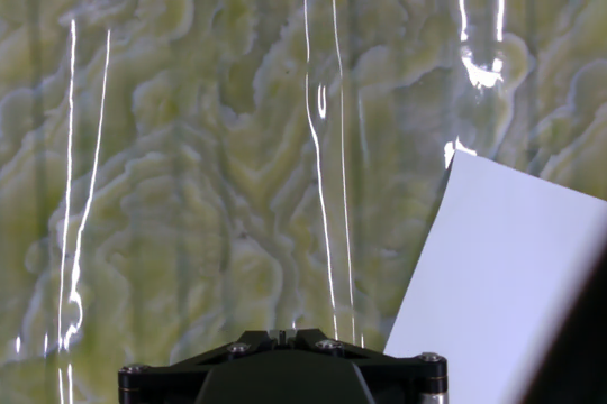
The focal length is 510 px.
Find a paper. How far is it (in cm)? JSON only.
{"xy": [521, 233], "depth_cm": 46.2}
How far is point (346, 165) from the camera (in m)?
0.451
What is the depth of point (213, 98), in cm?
44.6
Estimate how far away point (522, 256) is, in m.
0.463
